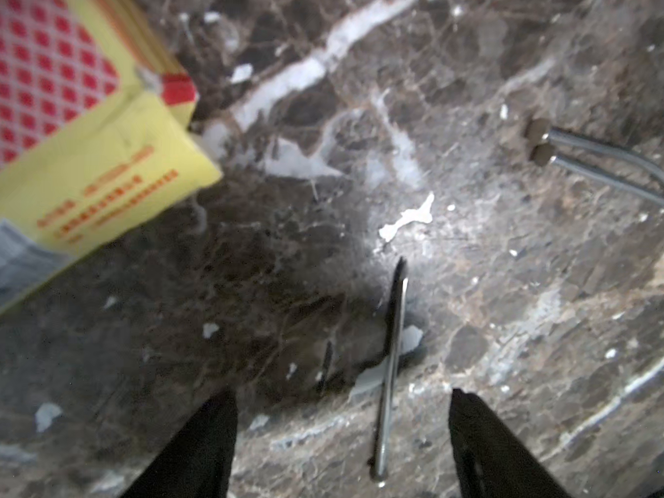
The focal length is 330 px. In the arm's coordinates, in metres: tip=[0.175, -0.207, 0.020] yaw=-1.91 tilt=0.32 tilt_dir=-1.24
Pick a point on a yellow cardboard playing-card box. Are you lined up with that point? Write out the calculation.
Yellow cardboard playing-card box: pixel (38, 148)
Where the gripper would land: (335, 384)
Gap right in the picture ~ -0.053 m
Gap up in the picture ~ 0.070 m
Picture right, in the arm's axes = (cos(yaw), sin(yaw)) = (cos(-1.91), sin(-1.91)) = (-0.333, -0.943)
Picture up, in the arm's axes = (-sin(yaw), cos(yaw)) = (0.943, -0.333)
Move = gap right * picture right + gap up * picture up = -0.053 * (-0.333, -0.943) + 0.070 * (0.943, -0.333) = (0.084, 0.027) m
Goal = tip + move = (0.175, -0.207) + (0.084, 0.027) = (0.259, -0.180) m
Distance to move = sqrt(0.084**2 + 0.027**2) = 0.088 m
Lined up (within 0.02 m)? 0.088 >= 0.02, so no
